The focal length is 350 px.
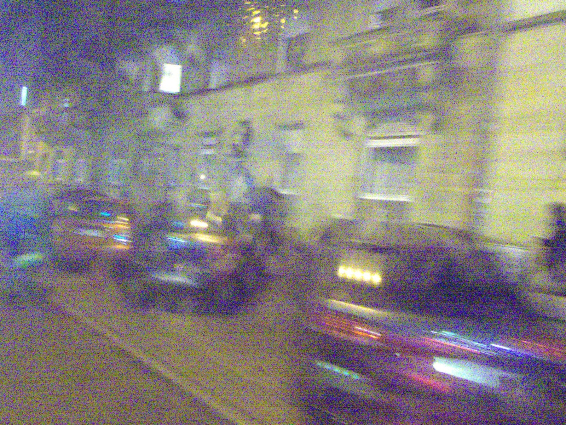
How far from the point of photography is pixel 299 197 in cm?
1056

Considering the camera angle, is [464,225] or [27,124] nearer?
[464,225]

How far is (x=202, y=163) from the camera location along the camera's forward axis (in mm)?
14276

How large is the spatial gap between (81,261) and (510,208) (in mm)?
8396

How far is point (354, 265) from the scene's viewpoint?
2.44 metres

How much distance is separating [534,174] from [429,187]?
6.48ft

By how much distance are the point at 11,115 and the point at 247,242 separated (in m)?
34.0

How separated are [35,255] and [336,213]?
7.05 metres

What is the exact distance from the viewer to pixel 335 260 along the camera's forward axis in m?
2.37

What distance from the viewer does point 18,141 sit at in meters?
29.6

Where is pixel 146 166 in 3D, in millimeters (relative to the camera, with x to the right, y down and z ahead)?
(-6600, -2157, 16842)

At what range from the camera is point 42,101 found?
87.8ft

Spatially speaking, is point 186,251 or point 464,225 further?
point 464,225

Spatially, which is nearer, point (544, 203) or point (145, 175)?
point (544, 203)

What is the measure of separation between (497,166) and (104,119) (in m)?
19.1

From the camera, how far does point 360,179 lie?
9.40 meters

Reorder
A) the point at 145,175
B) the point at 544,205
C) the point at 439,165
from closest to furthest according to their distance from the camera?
the point at 544,205 → the point at 439,165 → the point at 145,175

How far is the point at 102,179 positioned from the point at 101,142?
1983mm

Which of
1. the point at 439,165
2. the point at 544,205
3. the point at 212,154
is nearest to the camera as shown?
the point at 544,205

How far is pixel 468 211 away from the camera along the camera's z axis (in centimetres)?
757

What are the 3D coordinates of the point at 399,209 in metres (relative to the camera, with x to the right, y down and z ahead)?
(2.83, -0.08, 8.59)

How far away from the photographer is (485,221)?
7553 millimetres

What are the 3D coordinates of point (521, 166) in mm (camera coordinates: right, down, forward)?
(4802, -874, 7166)
